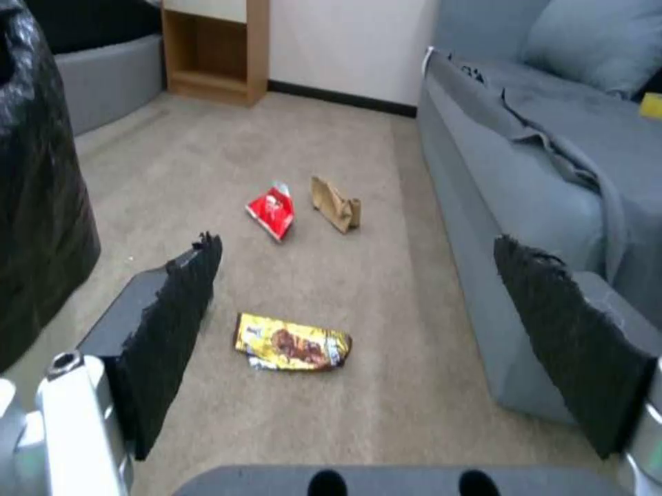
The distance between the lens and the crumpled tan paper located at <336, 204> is 89.9 cm.
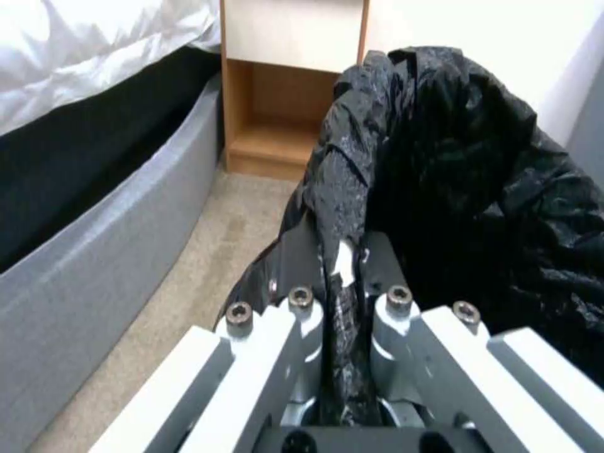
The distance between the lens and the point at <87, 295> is 47.9 cm.
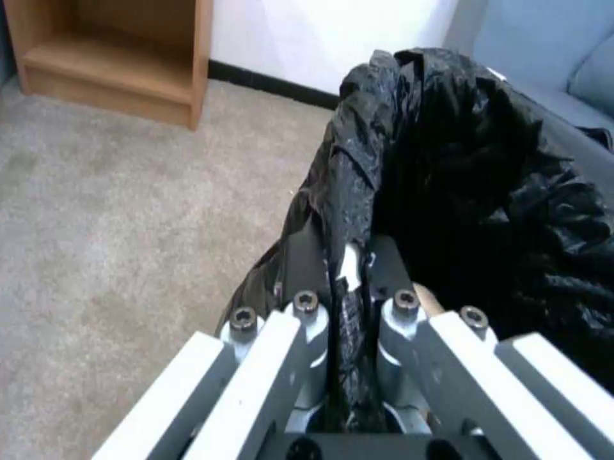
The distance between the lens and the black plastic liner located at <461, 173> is 19.3 cm.
